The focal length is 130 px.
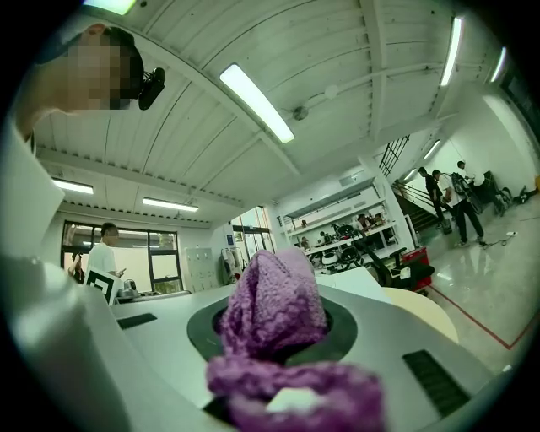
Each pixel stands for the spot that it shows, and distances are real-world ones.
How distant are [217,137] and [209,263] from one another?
360.7 cm

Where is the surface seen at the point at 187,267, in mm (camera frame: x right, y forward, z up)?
(-2450, 3116, -1421)

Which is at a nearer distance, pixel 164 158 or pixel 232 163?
pixel 164 158

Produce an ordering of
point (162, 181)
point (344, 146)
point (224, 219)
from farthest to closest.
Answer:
point (224, 219), point (344, 146), point (162, 181)

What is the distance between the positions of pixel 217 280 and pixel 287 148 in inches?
167.09

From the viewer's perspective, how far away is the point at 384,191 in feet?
5.878

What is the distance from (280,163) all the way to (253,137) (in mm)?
955

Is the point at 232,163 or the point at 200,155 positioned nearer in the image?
the point at 200,155

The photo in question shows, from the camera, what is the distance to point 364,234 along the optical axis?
1174 mm

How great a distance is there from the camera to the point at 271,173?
9.437 feet

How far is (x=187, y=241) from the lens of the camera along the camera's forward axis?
12.484ft

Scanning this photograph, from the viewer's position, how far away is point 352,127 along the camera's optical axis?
6.371 feet

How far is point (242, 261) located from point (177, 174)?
4.198 m

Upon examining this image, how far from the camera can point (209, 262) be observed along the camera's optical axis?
147.14 inches

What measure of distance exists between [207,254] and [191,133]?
349.7cm

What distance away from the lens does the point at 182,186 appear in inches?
90.76

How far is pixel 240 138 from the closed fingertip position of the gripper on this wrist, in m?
2.157

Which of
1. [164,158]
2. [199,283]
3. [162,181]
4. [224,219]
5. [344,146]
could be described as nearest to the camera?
[164,158]

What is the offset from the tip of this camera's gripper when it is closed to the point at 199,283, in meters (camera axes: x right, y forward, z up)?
(-2.163, 3.092, -1.906)

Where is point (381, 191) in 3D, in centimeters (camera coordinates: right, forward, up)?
(199.4, 189.6, 47.2)

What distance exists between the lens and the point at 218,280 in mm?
4132

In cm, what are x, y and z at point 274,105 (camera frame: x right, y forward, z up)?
(2.0, 138.3, 151.7)

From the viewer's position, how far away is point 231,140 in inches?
68.74

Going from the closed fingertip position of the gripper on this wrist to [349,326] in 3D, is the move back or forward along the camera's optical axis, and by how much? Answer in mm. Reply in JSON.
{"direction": "back", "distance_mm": 45}

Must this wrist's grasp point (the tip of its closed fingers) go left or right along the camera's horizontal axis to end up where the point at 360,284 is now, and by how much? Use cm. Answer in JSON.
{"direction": "right", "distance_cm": 20.7}

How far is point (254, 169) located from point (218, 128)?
117.2 cm

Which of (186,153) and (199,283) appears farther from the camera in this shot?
(199,283)
